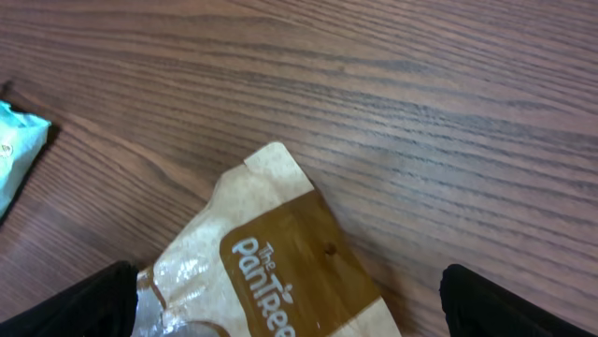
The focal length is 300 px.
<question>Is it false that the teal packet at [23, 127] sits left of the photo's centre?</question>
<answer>no</answer>
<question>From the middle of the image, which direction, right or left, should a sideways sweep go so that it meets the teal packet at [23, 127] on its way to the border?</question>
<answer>left</answer>
